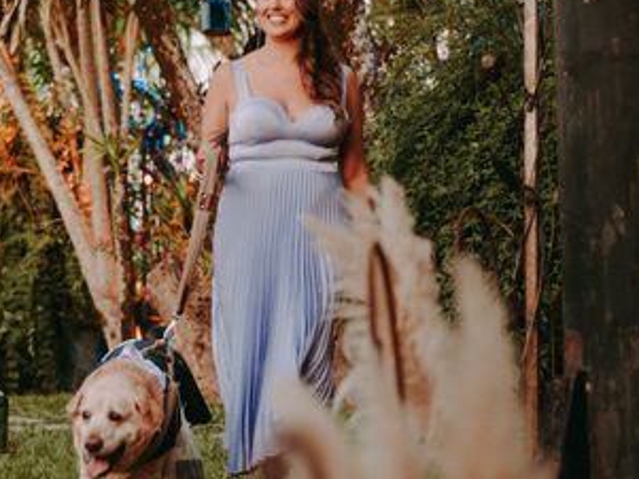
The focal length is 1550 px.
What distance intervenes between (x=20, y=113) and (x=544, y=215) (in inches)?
188

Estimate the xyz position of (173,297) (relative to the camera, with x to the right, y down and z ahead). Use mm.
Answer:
(-1122, 448, 11874)

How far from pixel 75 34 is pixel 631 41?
8344 millimetres

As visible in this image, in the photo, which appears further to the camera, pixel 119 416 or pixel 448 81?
pixel 448 81

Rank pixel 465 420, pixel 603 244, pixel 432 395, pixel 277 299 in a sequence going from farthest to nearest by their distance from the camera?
pixel 277 299, pixel 603 244, pixel 432 395, pixel 465 420

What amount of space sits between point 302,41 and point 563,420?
1649 mm

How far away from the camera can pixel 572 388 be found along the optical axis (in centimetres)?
415

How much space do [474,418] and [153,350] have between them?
4332 mm

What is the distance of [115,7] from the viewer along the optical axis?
13.2 m

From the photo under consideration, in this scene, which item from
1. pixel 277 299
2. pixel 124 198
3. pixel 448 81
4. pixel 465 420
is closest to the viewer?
pixel 465 420

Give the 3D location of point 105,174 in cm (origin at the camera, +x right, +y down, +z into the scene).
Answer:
(-166, -50, 1198)

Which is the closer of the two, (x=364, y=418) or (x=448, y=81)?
(x=364, y=418)

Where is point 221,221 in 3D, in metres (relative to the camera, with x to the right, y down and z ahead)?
(-0.32, -0.06, 5.09)

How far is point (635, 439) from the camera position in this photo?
4032 mm

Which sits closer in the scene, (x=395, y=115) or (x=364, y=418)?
(x=364, y=418)

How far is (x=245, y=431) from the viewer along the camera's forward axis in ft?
16.4

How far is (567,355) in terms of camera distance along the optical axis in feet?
13.9

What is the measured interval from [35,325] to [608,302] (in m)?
10.2

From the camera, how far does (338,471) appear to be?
0.93 meters

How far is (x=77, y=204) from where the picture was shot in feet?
40.6

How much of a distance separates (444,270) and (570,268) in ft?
14.5

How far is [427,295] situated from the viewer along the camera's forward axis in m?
1.20

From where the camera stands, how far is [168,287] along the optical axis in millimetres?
11854
